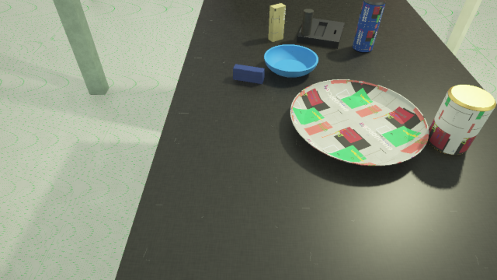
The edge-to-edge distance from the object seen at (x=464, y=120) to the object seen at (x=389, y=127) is 0.5 cm.
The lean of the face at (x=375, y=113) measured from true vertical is 90°.
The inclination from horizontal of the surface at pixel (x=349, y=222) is 0°.
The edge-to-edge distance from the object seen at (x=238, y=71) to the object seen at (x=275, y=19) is 19.3 cm.
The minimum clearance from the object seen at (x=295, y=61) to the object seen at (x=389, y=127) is 4.9 cm.
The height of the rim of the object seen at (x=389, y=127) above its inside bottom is 2.2 cm.
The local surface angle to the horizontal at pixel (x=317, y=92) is 36°.
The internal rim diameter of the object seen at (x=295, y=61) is 12.2 cm.
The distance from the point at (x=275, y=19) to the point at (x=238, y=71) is 22.4 cm.
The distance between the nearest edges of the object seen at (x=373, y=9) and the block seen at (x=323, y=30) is 3.7 cm.
